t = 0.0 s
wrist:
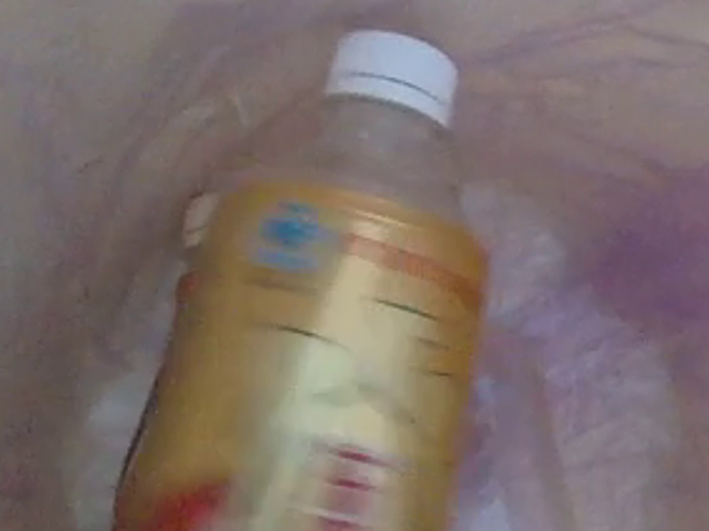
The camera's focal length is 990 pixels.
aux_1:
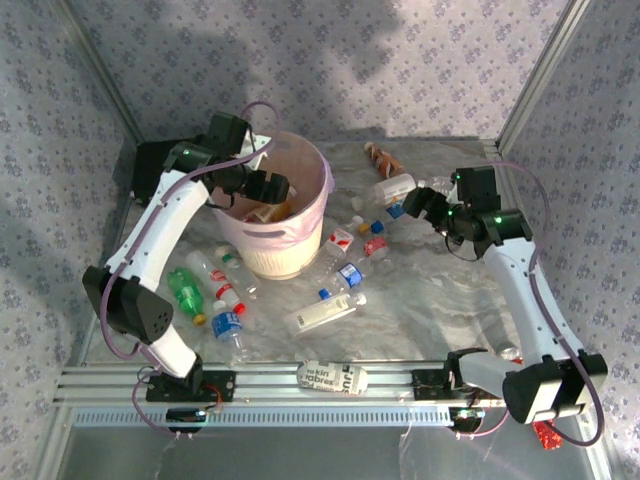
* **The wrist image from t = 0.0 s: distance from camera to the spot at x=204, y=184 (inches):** 11.2
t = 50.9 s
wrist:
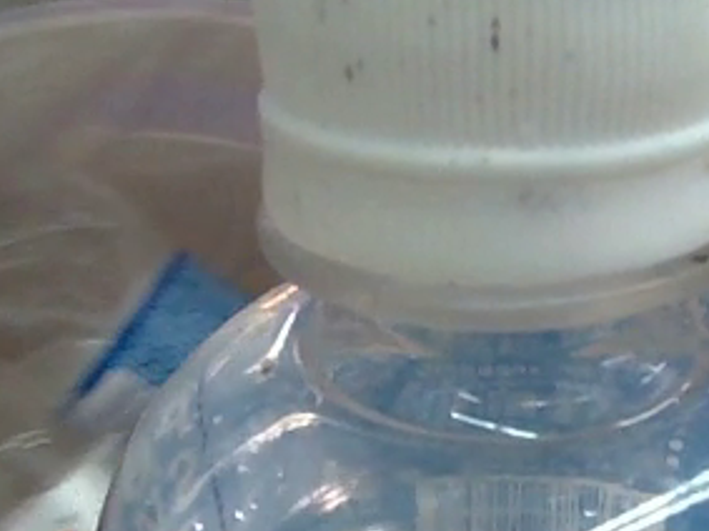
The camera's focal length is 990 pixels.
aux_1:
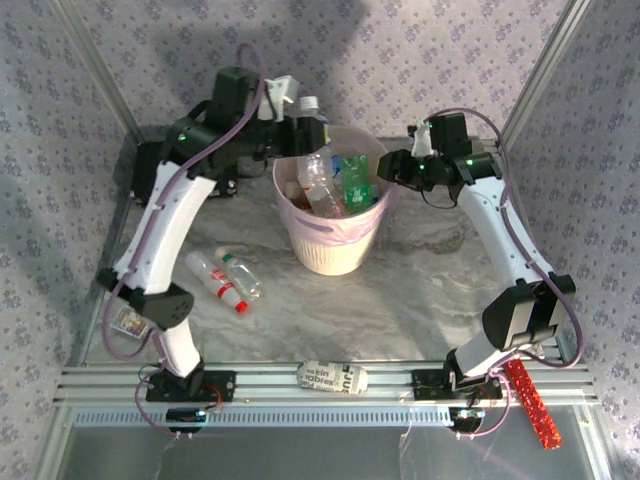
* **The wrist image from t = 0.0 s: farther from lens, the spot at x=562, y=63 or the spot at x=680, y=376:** spot at x=680, y=376
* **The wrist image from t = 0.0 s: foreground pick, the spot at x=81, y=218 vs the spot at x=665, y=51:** spot at x=665, y=51
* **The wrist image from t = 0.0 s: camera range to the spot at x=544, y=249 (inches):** 13.4
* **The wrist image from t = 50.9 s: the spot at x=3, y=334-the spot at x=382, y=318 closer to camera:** spot at x=382, y=318
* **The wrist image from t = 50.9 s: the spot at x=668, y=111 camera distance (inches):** 2.4
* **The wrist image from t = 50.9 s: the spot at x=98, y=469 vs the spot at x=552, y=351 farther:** spot at x=98, y=469
